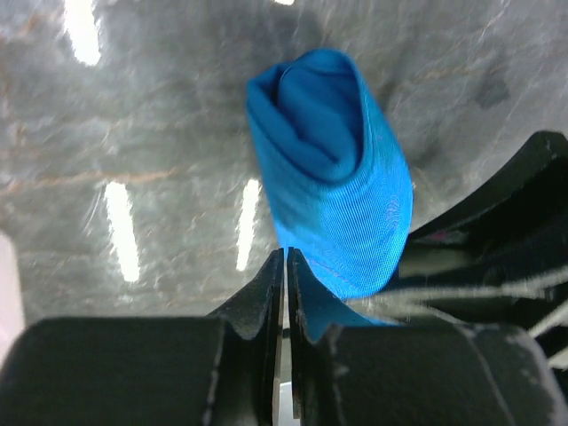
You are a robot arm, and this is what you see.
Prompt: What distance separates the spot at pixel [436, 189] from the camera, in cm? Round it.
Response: Approx. 23 centimeters

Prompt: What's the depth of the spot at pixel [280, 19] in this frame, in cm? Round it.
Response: Approx. 13 centimeters

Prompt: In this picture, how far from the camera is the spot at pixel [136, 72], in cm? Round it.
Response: Approx. 13 centimeters

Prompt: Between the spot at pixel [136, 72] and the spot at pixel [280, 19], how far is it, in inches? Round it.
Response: Approx. 2 inches

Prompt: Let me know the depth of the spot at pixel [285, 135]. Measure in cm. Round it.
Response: Approx. 14 centimeters

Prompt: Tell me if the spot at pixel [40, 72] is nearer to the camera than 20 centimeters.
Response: Yes

